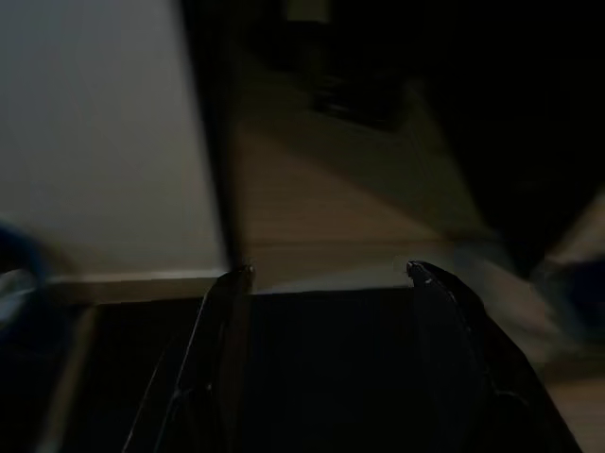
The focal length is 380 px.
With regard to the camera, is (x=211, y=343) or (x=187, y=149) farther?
(x=187, y=149)

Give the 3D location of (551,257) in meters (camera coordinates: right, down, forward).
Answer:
(0.681, 0.097, 1.066)

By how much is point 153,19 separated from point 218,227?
43.0cm

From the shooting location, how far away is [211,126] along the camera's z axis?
66.1cm

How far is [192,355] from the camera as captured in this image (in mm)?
72

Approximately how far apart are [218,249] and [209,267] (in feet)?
0.235

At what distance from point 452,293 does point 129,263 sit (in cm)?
92.7

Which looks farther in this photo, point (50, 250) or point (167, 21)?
point (50, 250)

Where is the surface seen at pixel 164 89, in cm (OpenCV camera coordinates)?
(-21.9, -20.7, 60.0)

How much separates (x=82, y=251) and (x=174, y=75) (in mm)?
491

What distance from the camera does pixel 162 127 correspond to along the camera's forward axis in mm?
652

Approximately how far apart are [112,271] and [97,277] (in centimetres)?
4.1

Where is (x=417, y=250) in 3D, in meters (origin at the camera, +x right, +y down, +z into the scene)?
(0.346, 0.087, 1.188)

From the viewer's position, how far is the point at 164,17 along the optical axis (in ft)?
1.714

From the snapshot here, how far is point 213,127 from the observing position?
66.5 cm

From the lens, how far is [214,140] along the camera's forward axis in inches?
26.98

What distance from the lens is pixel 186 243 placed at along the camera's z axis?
0.864 meters

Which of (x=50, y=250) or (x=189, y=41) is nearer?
(x=189, y=41)

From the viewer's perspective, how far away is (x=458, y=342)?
0.079 meters

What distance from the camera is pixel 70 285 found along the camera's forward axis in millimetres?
905

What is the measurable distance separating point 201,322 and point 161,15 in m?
0.558

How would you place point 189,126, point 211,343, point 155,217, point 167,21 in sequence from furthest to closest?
point 155,217 → point 189,126 → point 167,21 → point 211,343

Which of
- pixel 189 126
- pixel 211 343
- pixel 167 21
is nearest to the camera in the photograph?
pixel 211 343
